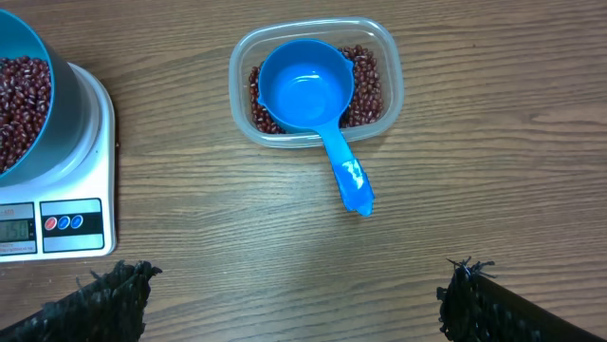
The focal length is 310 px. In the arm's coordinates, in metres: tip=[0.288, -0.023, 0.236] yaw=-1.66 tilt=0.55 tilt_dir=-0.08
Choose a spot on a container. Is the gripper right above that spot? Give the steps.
Container: pixel (340, 31)
Where the gripper would land: (303, 227)
Offset right in the picture ≈ 0.035 m
Offset up in the picture ≈ 0.193 m
Picture right, in the arm's axes = (cos(yaw), sin(yaw)) = (cos(-1.66), sin(-1.66)) = (-0.089, -0.996)
Picture up, in the arm's axes = (-sin(yaw), cos(yaw)) = (0.996, -0.089)
Move = offset right × picture right + offset up × picture up = 0.035 × (-0.089, -0.996) + 0.193 × (0.996, -0.089) = (0.189, -0.052) m
New position = tip + move = (0.288, -0.023) + (0.189, -0.052) = (0.477, -0.075) m
Distance to move = √(0.189² + (-0.052)²) = 0.196 m
Lined up (within 0.02 m)? 0.196 ≥ 0.02, so no
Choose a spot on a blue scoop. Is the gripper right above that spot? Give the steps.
Blue scoop: pixel (306, 77)
Where the gripper would land: (303, 227)
Offset right in the picture ≈ 0.003 m
Offset up in the picture ≈ 0.160 m
Picture right, in the arm's axes = (cos(yaw), sin(yaw)) = (cos(-1.66), sin(-1.66)) = (-0.089, -0.996)
Picture up, in the arm's axes = (-sin(yaw), cos(yaw)) = (0.996, -0.089)
Move = offset right × picture right + offset up × picture up = 0.003 × (-0.089, -0.996) + 0.160 × (0.996, -0.089) = (0.159, -0.017) m
New position = tip + move = (0.288, -0.023) + (0.159, -0.017) = (0.447, -0.040) m
Distance to move = √(0.159² + (-0.017)²) = 0.160 m
Lined up (within 0.02 m)? 0.160 ≥ 0.02, so no
